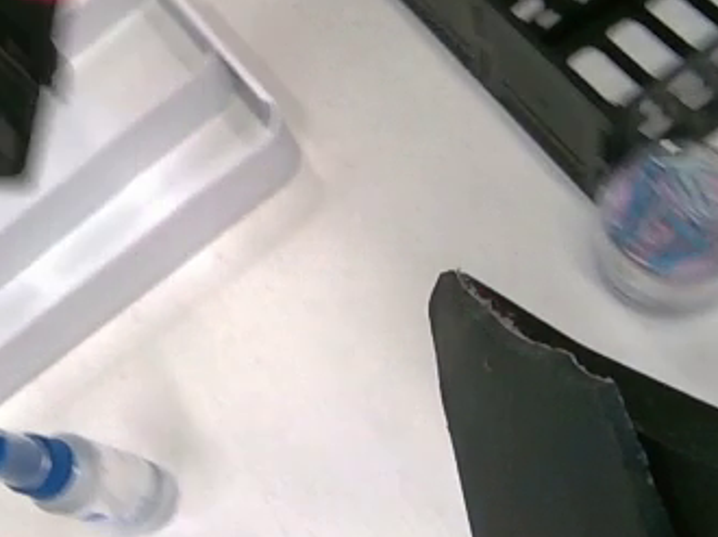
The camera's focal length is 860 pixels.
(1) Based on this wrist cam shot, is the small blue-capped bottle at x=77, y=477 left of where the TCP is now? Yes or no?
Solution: yes
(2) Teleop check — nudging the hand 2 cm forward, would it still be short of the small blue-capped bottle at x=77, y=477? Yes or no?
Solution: yes
